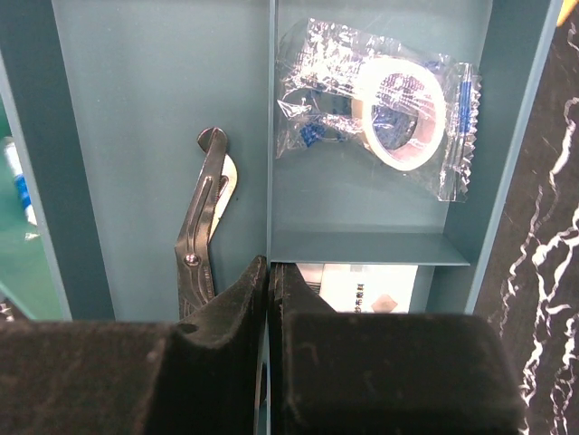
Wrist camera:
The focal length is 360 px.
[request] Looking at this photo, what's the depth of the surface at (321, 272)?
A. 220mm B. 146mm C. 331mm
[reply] B
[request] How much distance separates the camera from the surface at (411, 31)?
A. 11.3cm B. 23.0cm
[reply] A
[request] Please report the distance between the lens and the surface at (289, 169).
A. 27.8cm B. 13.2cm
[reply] B
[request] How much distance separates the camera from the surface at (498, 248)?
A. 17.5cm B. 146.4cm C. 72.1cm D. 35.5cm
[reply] D
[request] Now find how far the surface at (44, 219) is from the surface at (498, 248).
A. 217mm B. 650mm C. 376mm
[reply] C
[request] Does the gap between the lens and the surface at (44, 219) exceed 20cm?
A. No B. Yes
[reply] A
